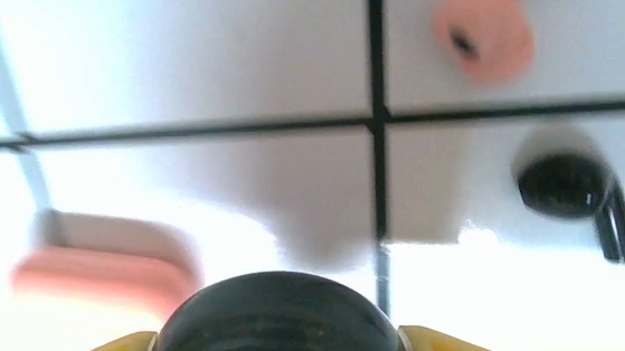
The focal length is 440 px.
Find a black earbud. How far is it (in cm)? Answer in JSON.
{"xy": [567, 185], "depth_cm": 9.3}
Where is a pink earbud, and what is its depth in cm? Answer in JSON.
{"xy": [481, 25], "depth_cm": 7.9}
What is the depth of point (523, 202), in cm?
10.4
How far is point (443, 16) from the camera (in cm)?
8.1
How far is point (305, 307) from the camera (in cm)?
7.4
